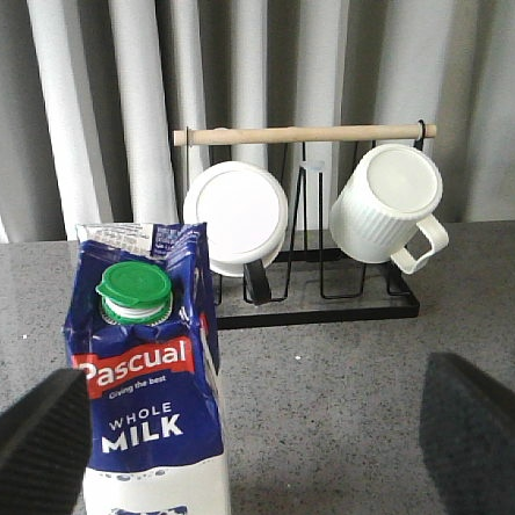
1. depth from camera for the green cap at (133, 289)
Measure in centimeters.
24.7cm
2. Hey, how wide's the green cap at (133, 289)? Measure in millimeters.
30mm
